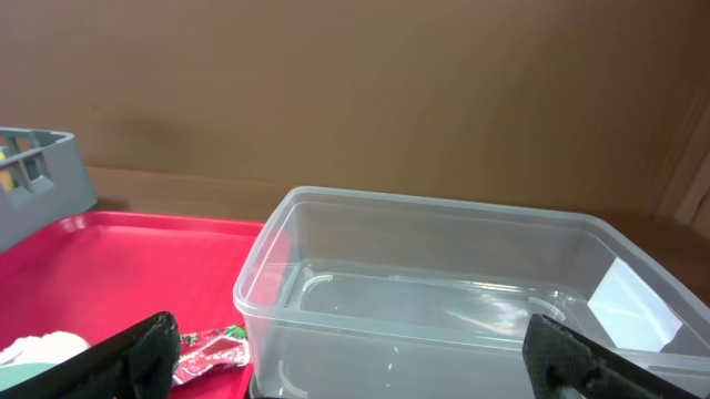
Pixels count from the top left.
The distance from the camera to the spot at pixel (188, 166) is 63.9 cm.
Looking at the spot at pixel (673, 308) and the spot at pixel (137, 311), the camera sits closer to the spot at pixel (673, 308).
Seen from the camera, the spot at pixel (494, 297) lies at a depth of 38.0 cm.
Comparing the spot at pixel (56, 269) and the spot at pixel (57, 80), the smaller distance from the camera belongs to the spot at pixel (56, 269).
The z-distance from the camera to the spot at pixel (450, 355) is 21.6 cm.
